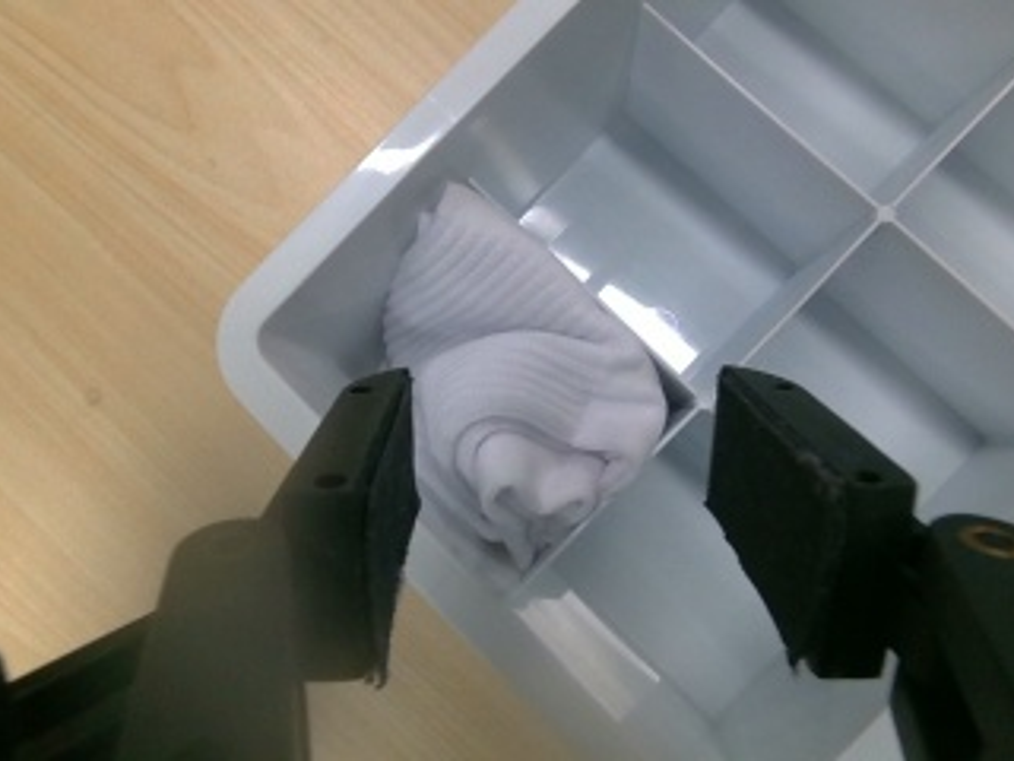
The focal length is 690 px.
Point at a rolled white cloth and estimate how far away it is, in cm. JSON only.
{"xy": [521, 382], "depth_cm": 14.7}
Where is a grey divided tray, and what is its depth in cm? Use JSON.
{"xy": [308, 271], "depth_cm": 13.5}
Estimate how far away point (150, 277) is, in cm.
22.4
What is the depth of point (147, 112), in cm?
22.9
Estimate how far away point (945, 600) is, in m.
0.061
